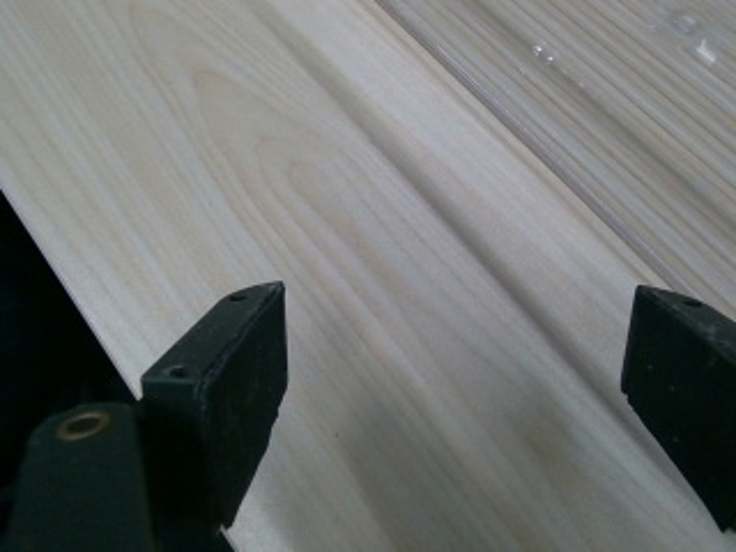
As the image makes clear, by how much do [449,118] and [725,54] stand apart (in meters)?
0.10

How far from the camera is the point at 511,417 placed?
12.3 centimetres

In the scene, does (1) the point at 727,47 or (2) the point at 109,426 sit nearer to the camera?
(2) the point at 109,426

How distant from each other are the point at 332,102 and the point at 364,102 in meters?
0.01

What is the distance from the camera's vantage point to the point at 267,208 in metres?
0.15

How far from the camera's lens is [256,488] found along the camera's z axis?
0.12m

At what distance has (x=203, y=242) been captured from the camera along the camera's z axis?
14.8 cm

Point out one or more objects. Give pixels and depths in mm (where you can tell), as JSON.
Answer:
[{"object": "wooden table", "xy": [380, 231], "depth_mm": 145}, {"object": "clear plastic tray", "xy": [725, 93]}]

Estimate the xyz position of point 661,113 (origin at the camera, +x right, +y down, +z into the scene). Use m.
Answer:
(0.095, -0.052, 0.154)

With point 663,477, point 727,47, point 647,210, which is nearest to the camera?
point 663,477

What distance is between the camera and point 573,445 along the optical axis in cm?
12.0

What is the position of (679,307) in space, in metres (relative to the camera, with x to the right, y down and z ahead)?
(0.052, 0.005, 0.079)

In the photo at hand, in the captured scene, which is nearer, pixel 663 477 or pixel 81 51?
pixel 663 477

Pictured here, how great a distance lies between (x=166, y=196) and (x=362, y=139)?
0.06 m

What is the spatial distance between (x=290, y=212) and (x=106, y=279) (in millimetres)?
55

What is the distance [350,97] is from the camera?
16.4 cm

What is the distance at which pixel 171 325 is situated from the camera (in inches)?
5.50

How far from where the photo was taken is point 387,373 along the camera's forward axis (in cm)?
13.0
